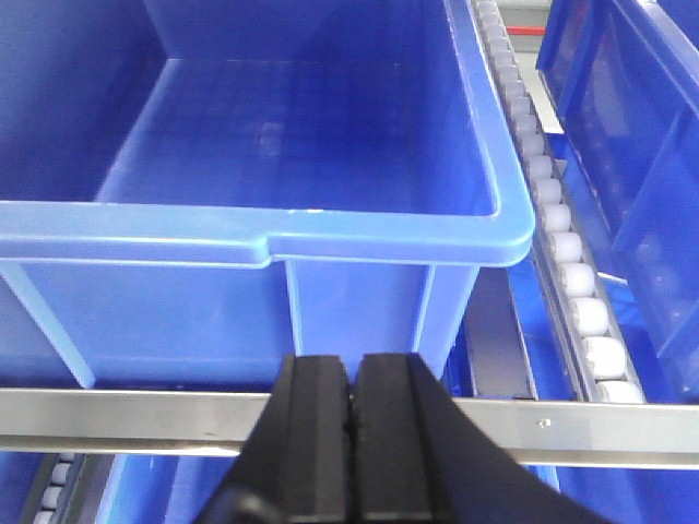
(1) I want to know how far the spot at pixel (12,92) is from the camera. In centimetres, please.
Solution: 40.1cm
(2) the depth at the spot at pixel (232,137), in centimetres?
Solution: 55.8cm
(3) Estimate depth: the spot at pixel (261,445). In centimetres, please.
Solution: 8.5cm
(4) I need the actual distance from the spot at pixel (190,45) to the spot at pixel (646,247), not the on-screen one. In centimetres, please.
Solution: 53.3cm
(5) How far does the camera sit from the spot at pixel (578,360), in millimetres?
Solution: 402mm
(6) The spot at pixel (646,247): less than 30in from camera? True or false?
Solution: True
